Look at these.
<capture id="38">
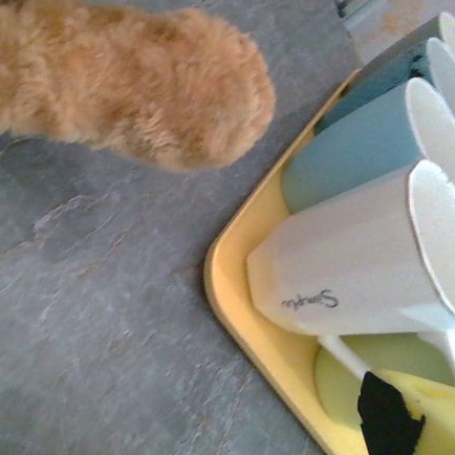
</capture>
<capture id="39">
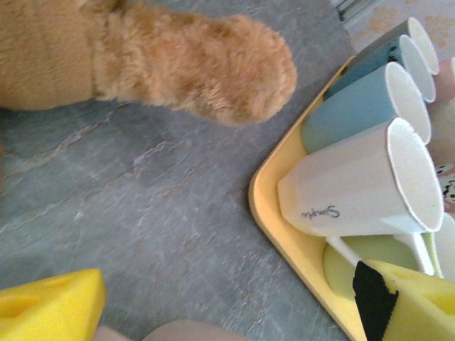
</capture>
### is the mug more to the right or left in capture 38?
right

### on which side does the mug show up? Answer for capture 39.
right

